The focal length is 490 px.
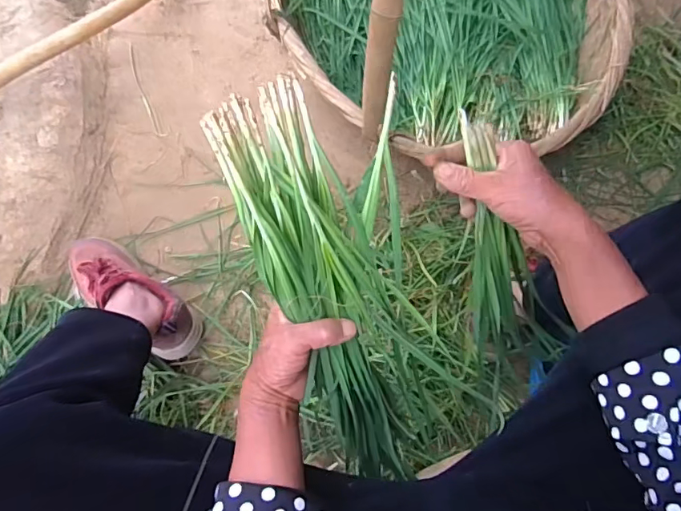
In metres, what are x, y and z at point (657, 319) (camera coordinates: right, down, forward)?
(0.232, 0.047, 0.360)

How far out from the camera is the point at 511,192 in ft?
1.315

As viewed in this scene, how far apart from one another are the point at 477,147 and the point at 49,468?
45.3cm

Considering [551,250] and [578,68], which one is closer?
[551,250]

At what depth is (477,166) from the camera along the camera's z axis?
1.389ft

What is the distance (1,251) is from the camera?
83.8cm

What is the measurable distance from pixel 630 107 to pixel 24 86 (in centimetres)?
119.6

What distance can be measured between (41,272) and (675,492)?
2.981 feet

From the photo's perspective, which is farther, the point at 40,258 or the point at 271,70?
the point at 271,70

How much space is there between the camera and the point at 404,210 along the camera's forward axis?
0.910 metres

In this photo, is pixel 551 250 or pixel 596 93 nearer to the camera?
pixel 551 250

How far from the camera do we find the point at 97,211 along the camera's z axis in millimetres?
896

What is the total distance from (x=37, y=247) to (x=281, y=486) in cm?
68.9

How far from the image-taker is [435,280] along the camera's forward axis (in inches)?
33.10

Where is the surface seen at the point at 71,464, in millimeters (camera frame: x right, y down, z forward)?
(-238, 186, 436)

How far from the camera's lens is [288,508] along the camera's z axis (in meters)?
0.387

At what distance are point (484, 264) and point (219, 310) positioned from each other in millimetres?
514

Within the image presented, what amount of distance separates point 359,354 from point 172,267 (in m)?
0.515

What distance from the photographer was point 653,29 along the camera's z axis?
1.076 meters

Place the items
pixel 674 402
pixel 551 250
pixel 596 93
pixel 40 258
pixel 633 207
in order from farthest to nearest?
1. pixel 633 207
2. pixel 40 258
3. pixel 596 93
4. pixel 551 250
5. pixel 674 402

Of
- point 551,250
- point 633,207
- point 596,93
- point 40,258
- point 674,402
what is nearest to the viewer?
point 674,402

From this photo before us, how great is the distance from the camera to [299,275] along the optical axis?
413mm

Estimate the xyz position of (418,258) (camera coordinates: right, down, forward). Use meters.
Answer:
(0.136, 0.005, 0.856)
